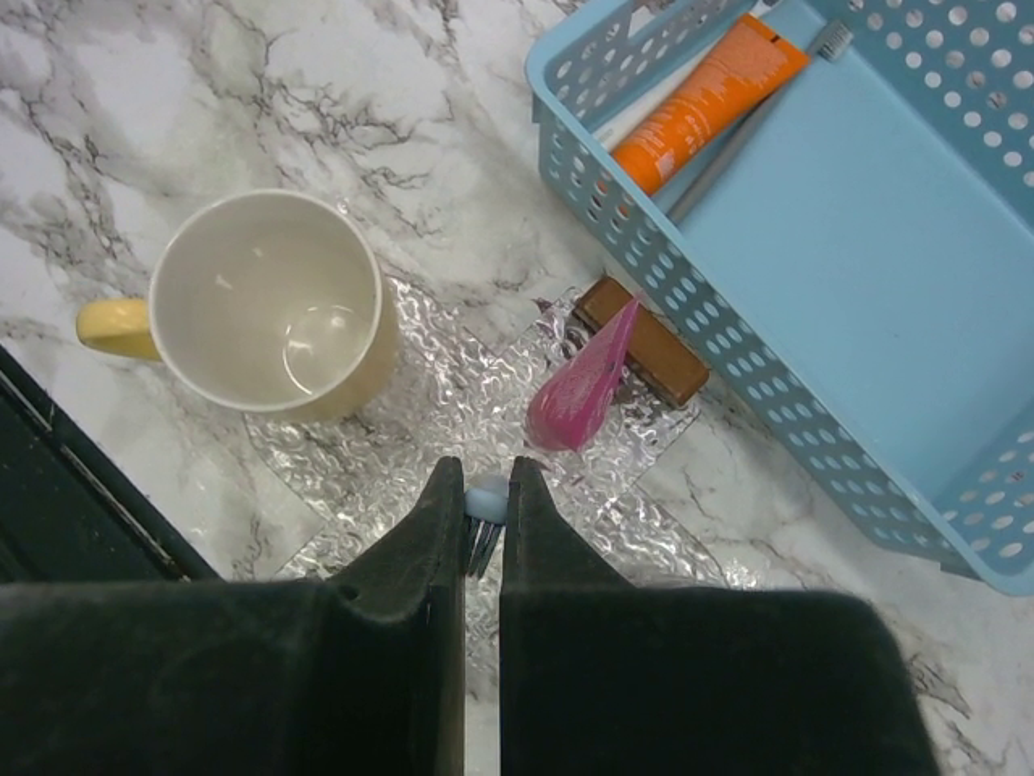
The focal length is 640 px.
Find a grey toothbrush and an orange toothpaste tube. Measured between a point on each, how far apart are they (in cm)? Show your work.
Grey toothbrush: at (831, 41), depth ≈ 35.3 cm
Orange toothpaste tube: at (752, 60), depth ≈ 33.8 cm
Offset in the image plane ≈ 5.5 cm
Depth offset = 35.3 - 33.8 = 1.5 cm
Distance = sqrt(offset in the image plane^2 + depth offset^2) = sqrt(5.5^2 + 1.5^2) = 5.7 cm
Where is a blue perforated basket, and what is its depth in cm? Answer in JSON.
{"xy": [849, 275], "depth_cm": 33.9}
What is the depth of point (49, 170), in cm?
33.2
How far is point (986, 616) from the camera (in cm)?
31.9
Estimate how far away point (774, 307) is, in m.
0.33
